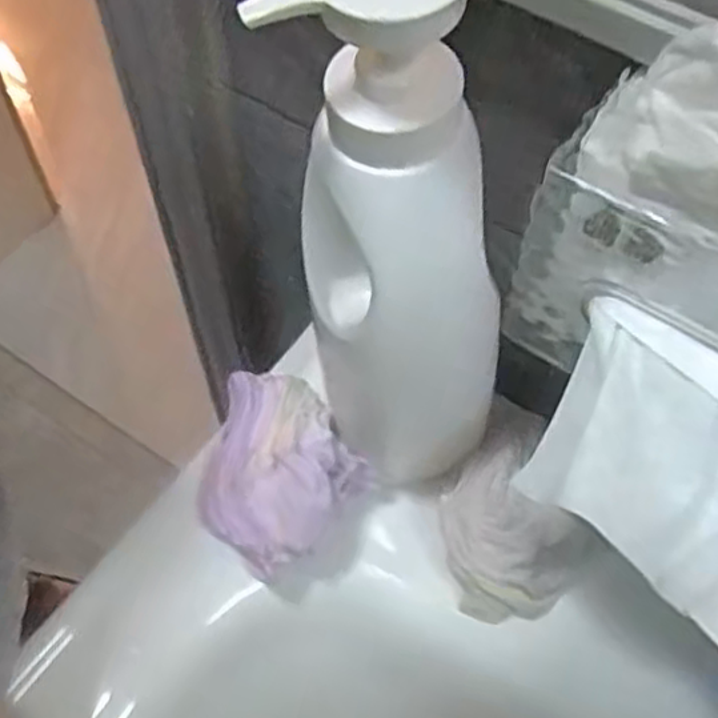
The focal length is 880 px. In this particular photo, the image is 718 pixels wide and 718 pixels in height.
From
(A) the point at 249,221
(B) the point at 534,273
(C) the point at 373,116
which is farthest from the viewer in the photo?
(A) the point at 249,221

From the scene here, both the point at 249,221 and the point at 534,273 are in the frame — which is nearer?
the point at 534,273

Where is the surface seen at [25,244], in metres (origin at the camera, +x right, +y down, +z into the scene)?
(-0.644, -0.219, 1.691)

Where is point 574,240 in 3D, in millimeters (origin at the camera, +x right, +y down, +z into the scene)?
(79, -43, 328)

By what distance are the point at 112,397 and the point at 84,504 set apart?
328 millimetres

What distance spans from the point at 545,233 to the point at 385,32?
114 mm

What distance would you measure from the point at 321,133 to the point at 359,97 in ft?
0.074

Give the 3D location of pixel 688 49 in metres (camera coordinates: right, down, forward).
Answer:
(0.104, -0.098, 0.288)

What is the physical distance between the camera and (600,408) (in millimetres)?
323

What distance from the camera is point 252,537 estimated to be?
1.399 feet

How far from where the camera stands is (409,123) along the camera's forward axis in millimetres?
287

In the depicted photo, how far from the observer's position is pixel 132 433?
56.34 inches

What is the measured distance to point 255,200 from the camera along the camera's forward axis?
61.5cm

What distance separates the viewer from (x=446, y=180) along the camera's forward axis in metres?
0.305

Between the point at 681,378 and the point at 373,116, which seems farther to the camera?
the point at 681,378

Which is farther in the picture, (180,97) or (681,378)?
(180,97)

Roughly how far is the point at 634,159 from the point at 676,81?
0.087 feet

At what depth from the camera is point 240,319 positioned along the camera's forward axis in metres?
0.712

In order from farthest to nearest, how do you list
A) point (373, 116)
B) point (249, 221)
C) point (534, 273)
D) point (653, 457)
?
point (249, 221)
point (534, 273)
point (653, 457)
point (373, 116)

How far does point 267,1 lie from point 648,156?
13.2cm

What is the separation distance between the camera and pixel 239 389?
18.97 inches

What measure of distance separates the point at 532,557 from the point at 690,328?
15.2 cm

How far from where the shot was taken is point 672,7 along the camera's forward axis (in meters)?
0.313
